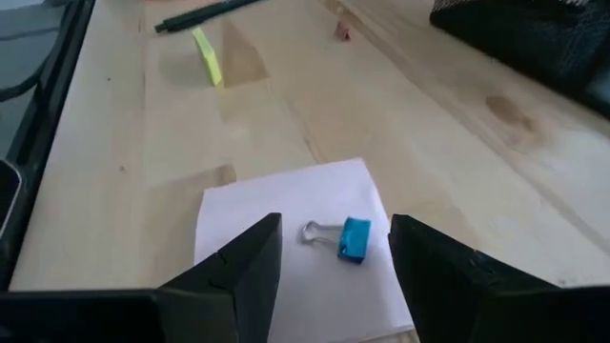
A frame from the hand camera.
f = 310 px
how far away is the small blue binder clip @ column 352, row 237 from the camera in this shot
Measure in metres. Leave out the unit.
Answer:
0.117
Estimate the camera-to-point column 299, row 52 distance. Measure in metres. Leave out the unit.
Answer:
0.230
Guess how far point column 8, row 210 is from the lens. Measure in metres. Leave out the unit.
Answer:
0.133
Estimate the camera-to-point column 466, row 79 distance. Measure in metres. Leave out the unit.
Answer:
0.197
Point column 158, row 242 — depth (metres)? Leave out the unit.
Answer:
0.130
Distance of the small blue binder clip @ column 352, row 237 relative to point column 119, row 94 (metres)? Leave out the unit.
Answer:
0.185
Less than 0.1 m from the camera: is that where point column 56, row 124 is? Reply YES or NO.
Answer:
NO
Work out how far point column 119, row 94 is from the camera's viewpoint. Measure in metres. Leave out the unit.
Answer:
0.205
